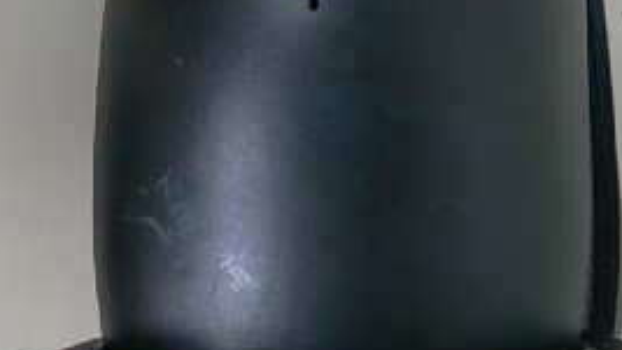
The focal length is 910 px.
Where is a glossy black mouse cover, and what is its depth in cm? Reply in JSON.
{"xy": [343, 89], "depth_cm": 8.6}
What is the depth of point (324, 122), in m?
0.086
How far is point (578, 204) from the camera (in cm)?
9.3
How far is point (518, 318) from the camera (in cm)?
8.6
